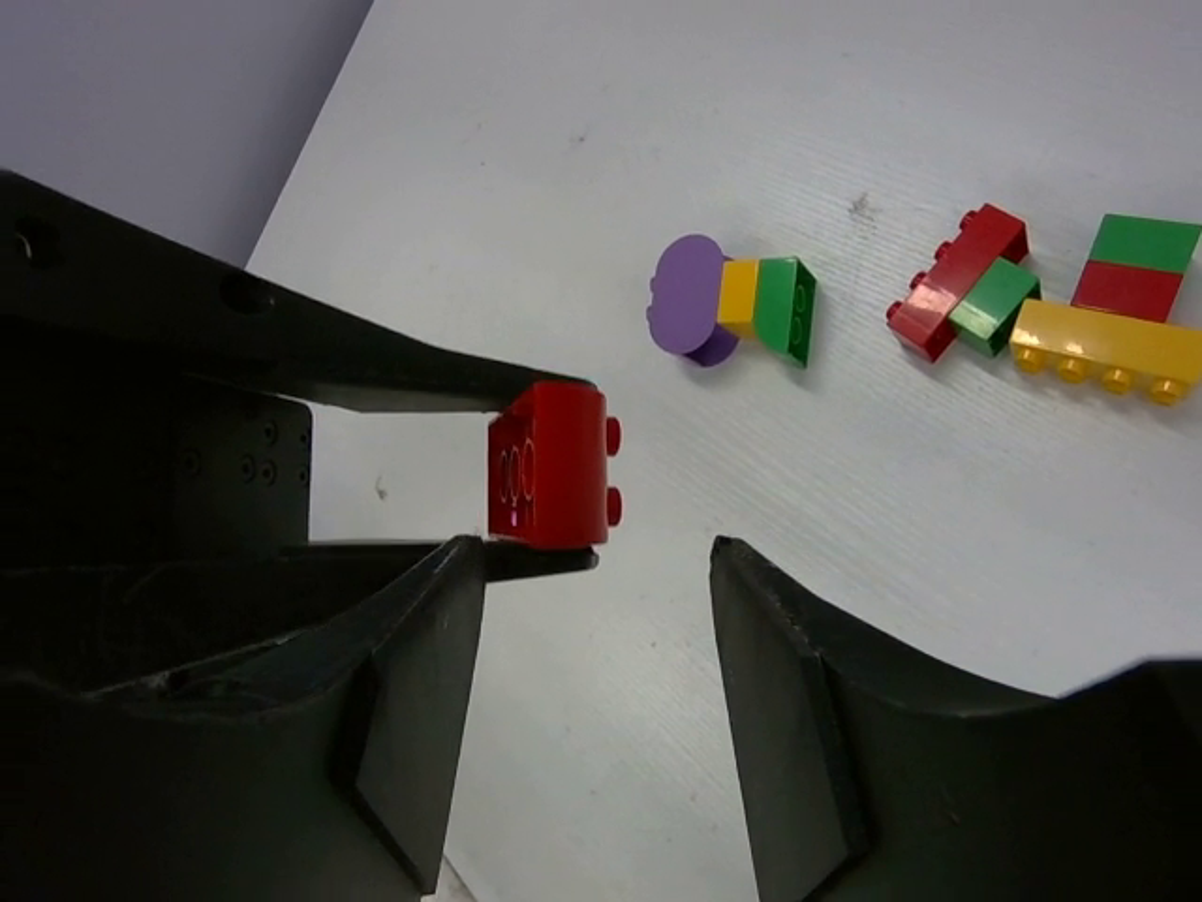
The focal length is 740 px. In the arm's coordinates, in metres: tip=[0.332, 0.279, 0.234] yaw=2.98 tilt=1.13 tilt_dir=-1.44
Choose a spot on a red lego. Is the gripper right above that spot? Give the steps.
Red lego: pixel (553, 442)
Going straight down, the gripper lands at: (594, 551)
Error right in the picture ≈ -0.003 m
Error up in the picture ≈ 0.021 m
Picture right, in the arm's axes = (cos(yaw), sin(yaw)) = (cos(2.98), sin(2.98)) = (-0.987, 0.161)
Picture up, in the arm's axes = (-sin(yaw), cos(yaw)) = (-0.161, -0.987)
Move = error right × picture right + error up × picture up = -0.003 × (-0.987, 0.161) + 0.021 × (-0.161, -0.987) = (0.000, -0.021) m
New position = tip + move = (0.332, 0.279) + (0.000, -0.021) = (0.332, 0.258) m
Length of the move = √(0.000² + (-0.021)²) = 0.021 m
Lined up (within 0.02 m)? 0.021 ≥ 0.02, so no
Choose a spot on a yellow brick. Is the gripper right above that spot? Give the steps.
Yellow brick: pixel (1124, 352)
Going straight down, the gripper lands at: (594, 551)
Error right in the picture ≈ 0.109 m
Error up in the picture ≈ 0.080 m
Picture right, in the arm's axes = (cos(yaw), sin(yaw)) = (cos(2.98), sin(2.98)) = (-0.987, 0.161)
Picture up, in the arm's axes = (-sin(yaw), cos(yaw)) = (-0.161, -0.987)
Move = error right × picture right + error up × picture up = 0.109 × (-0.987, 0.161) + 0.080 × (-0.161, -0.987) = (-0.120, -0.061) m
New position = tip + move = (0.332, 0.279) + (-0.120, -0.061) = (0.212, 0.218) m
Length of the move = √((-0.120)² + (-0.061)²) = 0.135 m
Lined up (within 0.02 m)? 0.135 ≥ 0.02, so no
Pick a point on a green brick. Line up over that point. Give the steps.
Green brick: pixel (1161, 245)
Going straight down, the gripper lands at: (594, 551)
Error right in the picture ≈ 0.125 m
Error up in the picture ≈ 0.119 m
Picture right, in the arm's axes = (cos(yaw), sin(yaw)) = (cos(2.98), sin(2.98)) = (-0.987, 0.161)
Picture up, in the arm's axes = (-sin(yaw), cos(yaw)) = (-0.161, -0.987)
Move = error right × picture right + error up × picture up = 0.125 × (-0.987, 0.161) + 0.119 × (-0.161, -0.987) = (-0.143, -0.097) m
New position = tip + move = (0.332, 0.279) + (-0.143, -0.097) = (0.189, 0.182) m
Length of the move = √((-0.143)² + (-0.097)²) = 0.173 m
Lined up before the move (within 0.02 m)? 0.173 ≥ 0.02, so no
